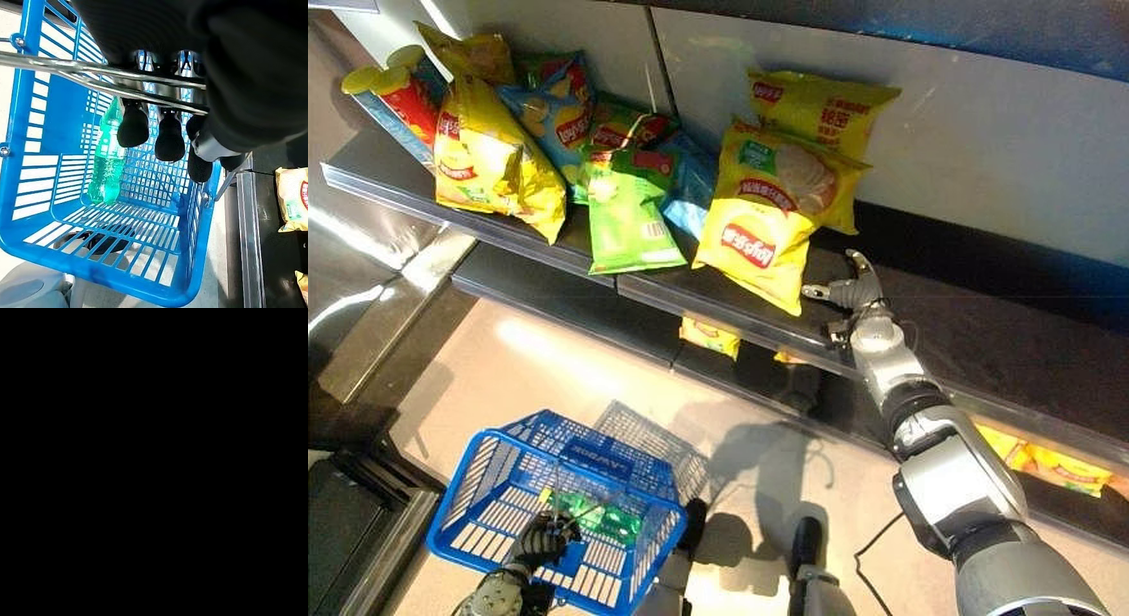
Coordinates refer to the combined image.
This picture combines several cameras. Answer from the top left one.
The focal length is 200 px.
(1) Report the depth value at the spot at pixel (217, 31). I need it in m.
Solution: Approx. 0.053 m
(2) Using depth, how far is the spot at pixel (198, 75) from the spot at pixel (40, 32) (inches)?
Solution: Approx. 8.8 in
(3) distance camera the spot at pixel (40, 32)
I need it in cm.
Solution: Approx. 24.4 cm
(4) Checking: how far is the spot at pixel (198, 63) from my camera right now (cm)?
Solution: Approx. 10.0 cm
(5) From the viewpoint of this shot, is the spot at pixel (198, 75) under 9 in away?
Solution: Yes
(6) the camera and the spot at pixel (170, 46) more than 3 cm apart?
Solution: Yes
